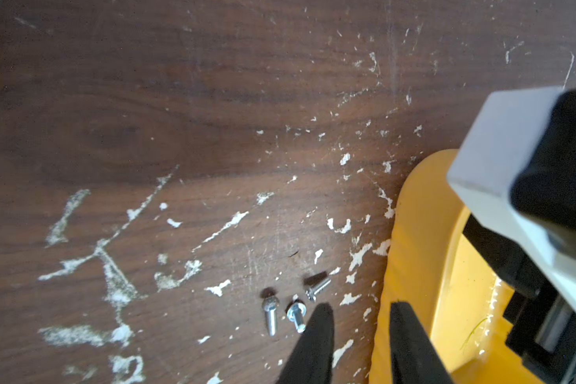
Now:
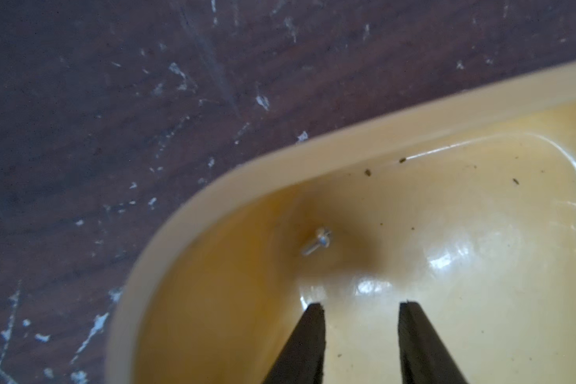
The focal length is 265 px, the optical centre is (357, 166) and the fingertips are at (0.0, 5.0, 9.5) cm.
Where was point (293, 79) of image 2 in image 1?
[426, 94]
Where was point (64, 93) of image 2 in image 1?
[295, 33]
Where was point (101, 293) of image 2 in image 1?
[250, 194]
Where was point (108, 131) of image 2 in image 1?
[314, 75]
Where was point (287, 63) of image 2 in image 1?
[427, 84]
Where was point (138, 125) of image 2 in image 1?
[335, 80]
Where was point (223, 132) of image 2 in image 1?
[382, 107]
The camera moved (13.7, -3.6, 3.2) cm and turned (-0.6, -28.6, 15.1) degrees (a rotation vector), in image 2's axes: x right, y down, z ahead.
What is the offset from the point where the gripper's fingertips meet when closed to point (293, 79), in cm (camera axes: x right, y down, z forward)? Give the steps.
Match in image 1: (426, 94)
Lens distortion: small
With the camera's turn undone = (426, 94) rotated by (0.6, 28.6, -15.1) degrees = (572, 28)
Disparity in x = 572 - 293 = 279 px
Pixels from centre = 572 - 357 = 215 px
Depth = (focal length * move right - pixels from centre * move ahead) / disparity = (265 * 13.7 - 215 * 3.2) / 279 = (3630.5 - 688) / 279 = 2942.5 / 279 = 10.5 cm
Right of the camera ≈ -2.6 cm
Down from the camera ≈ -3.2 cm
Offset = (right, down, depth) - fingertips = (-2.6, -3.2, 10.5) - (0.0, 5.0, 9.5) = (-2.6, -8.2, 1.0) cm
Between the fingers? no
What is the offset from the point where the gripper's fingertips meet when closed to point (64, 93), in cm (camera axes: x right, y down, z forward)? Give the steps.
Match in image 1: (295, 33)
Lens distortion: small
With the camera's turn undone = (295, 33) rotated by (0.6, 28.6, -15.1) degrees = (395, 35)
Disparity in x = 395 - 64 = 331 px
Pixels from centre = 395 - 357 = 38 px
Depth = (focal length * move right - pixels from centre * move ahead) / disparity = (265 * 13.7 - 38 * 3.2) / 331 = (3630.5 - 121.6) / 331 = 3508.9 / 331 = 10.6 cm
Right of the camera ≈ -11.8 cm
Down from the camera ≈ -2.7 cm
Offset = (right, down, depth) - fingertips = (-11.8, -2.7, 10.6) - (0.0, 5.0, 9.5) = (-11.8, -7.7, 1.1) cm
Between the fingers? no
